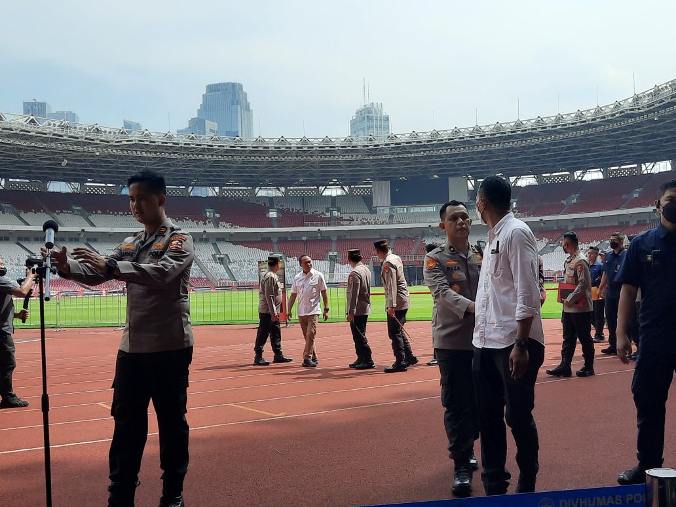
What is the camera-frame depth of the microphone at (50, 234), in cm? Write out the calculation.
Edge pixels: (50, 219), (50, 249)
Real span parallel to the image plane ≈ 16.9 cm
Span in the image = 249 - 219 = 30 px
Focal length ≈ 600 px
Depth = focal length · real span / span in the image = 600 · 16.9 / 30 = 338.0 cm
